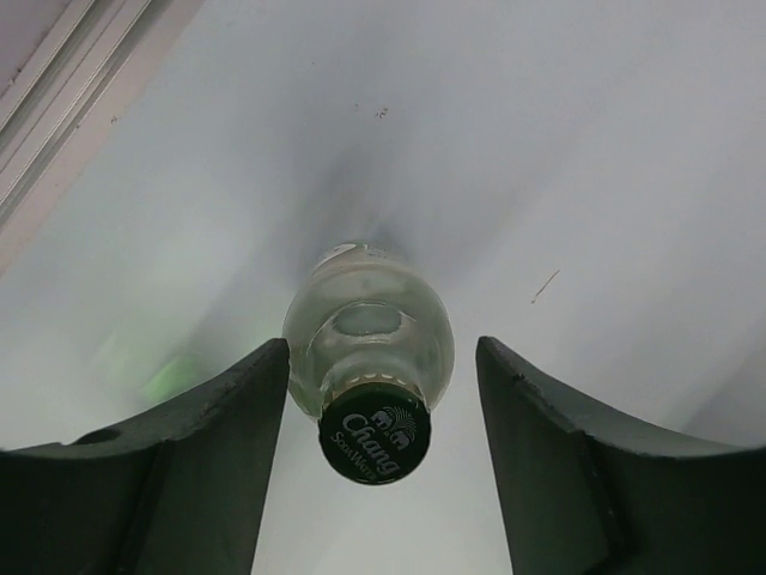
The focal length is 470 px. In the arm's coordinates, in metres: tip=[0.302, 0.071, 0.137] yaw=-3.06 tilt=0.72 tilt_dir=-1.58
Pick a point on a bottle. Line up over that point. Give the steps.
Bottle: at (368, 332)
Spot straight below the gripper: (381, 346)
Offset right in the picture ≈ -0.005 m
Offset up in the picture ≈ 0.005 m
Picture right, in the arm's axes = (cos(yaw), sin(yaw)) = (cos(-3.06), sin(-3.06)) = (-0.997, -0.082)
Picture up, in the arm's axes = (-sin(yaw), cos(yaw)) = (0.082, -0.997)
Move = offset right × picture right + offset up × picture up = -0.005 × (-0.997, -0.082) + 0.005 × (0.082, -0.997) = (0.005, -0.005) m
Target = tip + move = (0.302, 0.071) + (0.005, -0.005) = (0.307, 0.066) m
Length of the move = √(0.005² + (-0.005)²) = 0.007 m
Lined up already (within 0.02 m)? 0.007 < 0.02, so yes
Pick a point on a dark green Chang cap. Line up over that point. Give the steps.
Dark green Chang cap: at (376, 425)
Spot straight below the gripper: (381, 346)
Offset right in the picture ≈ -0.004 m
Offset up in the picture ≈ -0.008 m
Picture right, in the arm's axes = (cos(yaw), sin(yaw)) = (cos(-3.06), sin(-3.06)) = (-0.997, -0.082)
Picture up, in the arm's axes = (-sin(yaw), cos(yaw)) = (0.082, -0.997)
Move = offset right × picture right + offset up × picture up = -0.004 × (-0.997, -0.082) + (-0.008) × (0.082, -0.997) = (0.003, 0.008) m
Target = tip + move = (0.302, 0.071) + (0.003, 0.008) = (0.305, 0.079) m
Length of the move = √(0.003² + 0.008²) = 0.009 m
Lined up already (within 0.02 m)? 0.009 < 0.02, so yes
